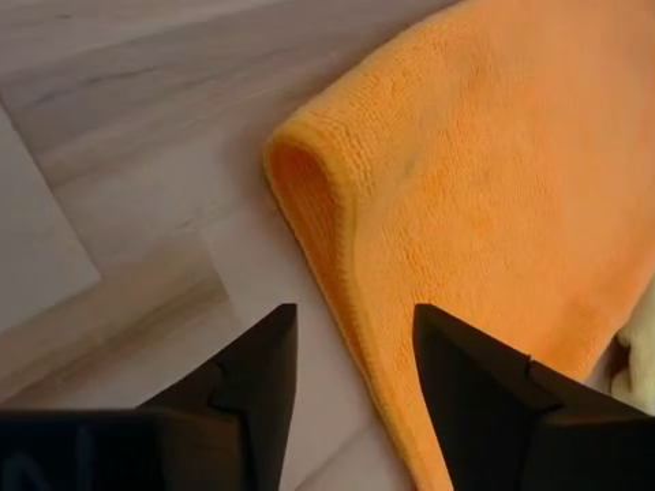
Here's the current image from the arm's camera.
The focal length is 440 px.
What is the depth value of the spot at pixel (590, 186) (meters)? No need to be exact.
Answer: About 0.25 m.
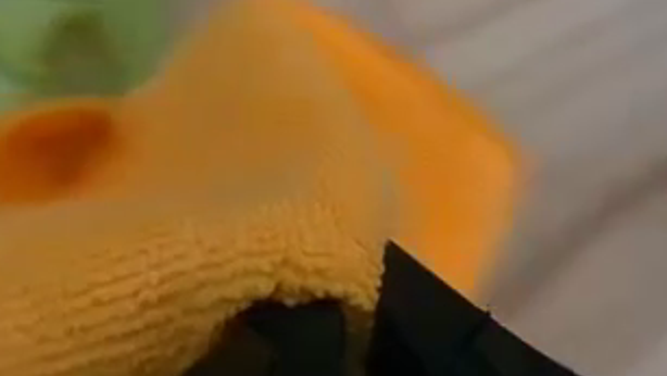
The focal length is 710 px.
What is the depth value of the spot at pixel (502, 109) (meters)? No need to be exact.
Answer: About 0.34 m.
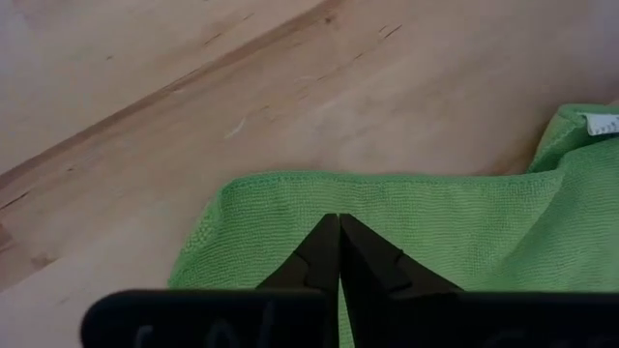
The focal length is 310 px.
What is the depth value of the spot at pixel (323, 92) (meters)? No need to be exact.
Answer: About 0.17 m.
